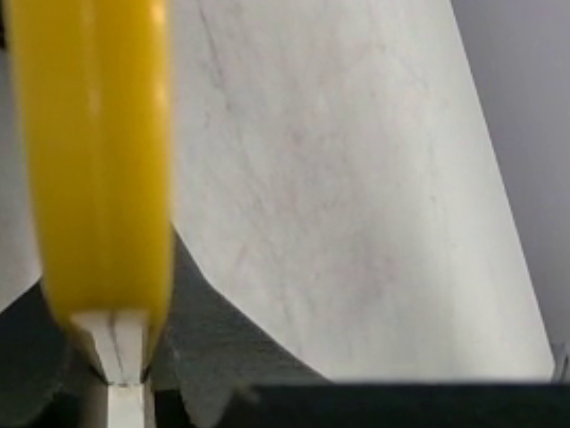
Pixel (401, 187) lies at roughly 56.6 cm from the camera.
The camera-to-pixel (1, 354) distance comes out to 8.2 cm.
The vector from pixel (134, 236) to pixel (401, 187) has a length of 51.0 cm.
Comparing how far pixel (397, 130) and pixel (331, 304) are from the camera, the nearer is pixel (331, 304).
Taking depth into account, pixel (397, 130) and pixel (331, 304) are 19.7 cm apart.
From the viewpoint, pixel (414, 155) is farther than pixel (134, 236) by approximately 54.3 cm.
